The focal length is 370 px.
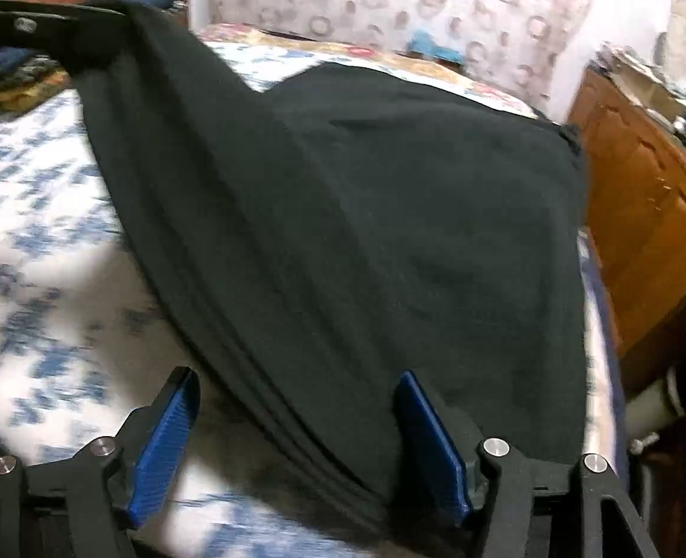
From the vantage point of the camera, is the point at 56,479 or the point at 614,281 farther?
the point at 614,281

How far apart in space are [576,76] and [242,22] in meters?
1.887

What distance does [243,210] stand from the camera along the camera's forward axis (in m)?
0.088

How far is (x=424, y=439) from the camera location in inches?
3.38

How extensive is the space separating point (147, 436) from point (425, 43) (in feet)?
6.414

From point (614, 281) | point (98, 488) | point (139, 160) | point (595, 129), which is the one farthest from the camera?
point (595, 129)

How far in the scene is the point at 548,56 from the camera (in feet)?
4.679

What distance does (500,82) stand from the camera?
160.9cm

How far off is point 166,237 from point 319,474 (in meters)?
0.072

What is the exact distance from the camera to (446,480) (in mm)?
70

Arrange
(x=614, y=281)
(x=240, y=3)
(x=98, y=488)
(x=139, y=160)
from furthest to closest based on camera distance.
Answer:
(x=240, y=3), (x=614, y=281), (x=139, y=160), (x=98, y=488)

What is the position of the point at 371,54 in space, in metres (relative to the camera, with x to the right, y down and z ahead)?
(0.125, -0.805, 1.164)

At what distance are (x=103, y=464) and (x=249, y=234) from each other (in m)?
0.063

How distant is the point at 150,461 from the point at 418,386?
70 millimetres

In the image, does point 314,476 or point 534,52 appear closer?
point 314,476

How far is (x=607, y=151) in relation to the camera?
1.237 meters

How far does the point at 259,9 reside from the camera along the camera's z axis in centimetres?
165.0

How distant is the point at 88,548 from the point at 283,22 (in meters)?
2.218

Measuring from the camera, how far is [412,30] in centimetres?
157.0

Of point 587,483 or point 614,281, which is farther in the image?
point 614,281

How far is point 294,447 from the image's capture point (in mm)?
87

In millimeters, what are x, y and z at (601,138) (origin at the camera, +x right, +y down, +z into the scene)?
(1193, -624, 1295)

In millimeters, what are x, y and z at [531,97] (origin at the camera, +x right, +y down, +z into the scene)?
(1021, -943, 1607)
